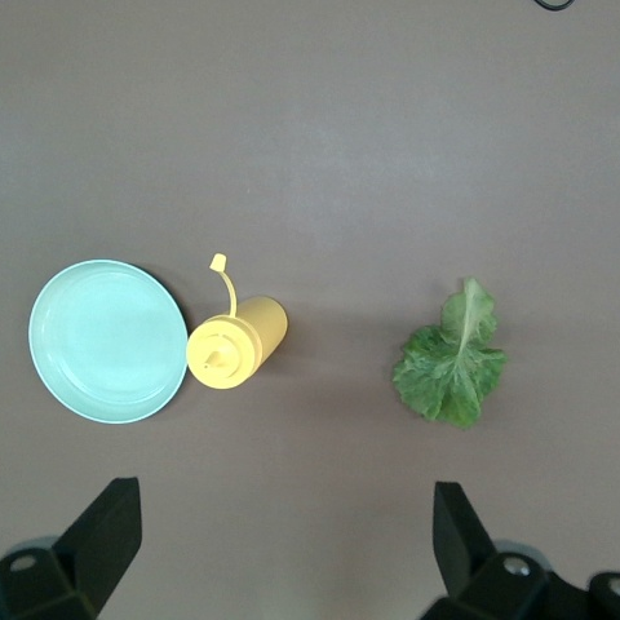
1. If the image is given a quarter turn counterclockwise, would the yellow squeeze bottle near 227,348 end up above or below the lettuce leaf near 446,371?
below
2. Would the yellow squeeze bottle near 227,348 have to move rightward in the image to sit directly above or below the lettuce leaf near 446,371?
yes
